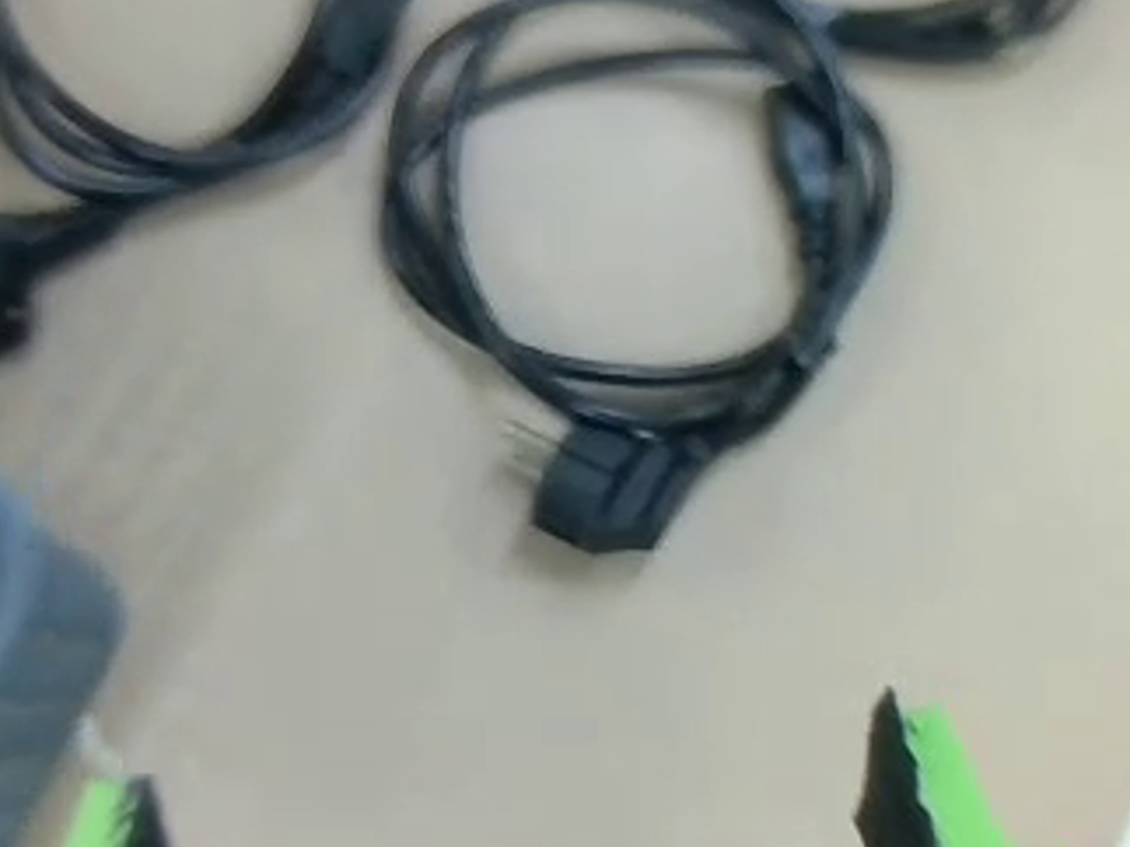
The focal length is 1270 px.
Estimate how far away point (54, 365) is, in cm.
37.1
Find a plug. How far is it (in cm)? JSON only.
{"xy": [606, 488], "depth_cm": 34.7}
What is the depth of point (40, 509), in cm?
36.3
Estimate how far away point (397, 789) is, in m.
0.36
